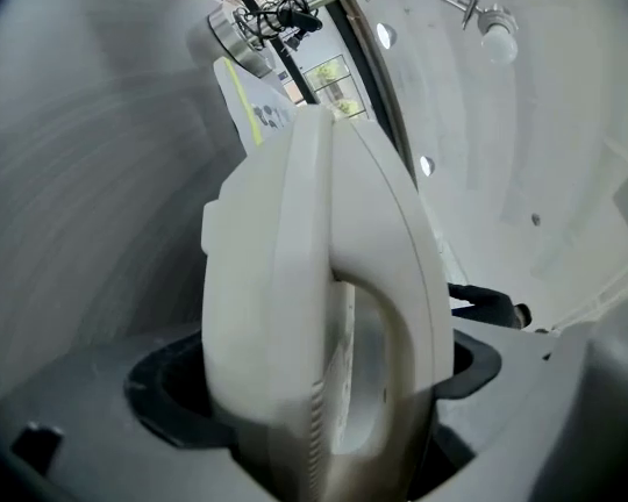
the spot at (448,173) observed depth = 4.08 m
the spot at (484,205)/the spot at (440,151) farther from lens = the spot at (440,151)
closest to lens, the spot at (459,229) or the spot at (476,280) = the spot at (476,280)
the spot at (316,85) depth from viewpoint = 4.51 m
point-to-point distance the spot at (484,205)–the spot at (459,229) = 0.87 m
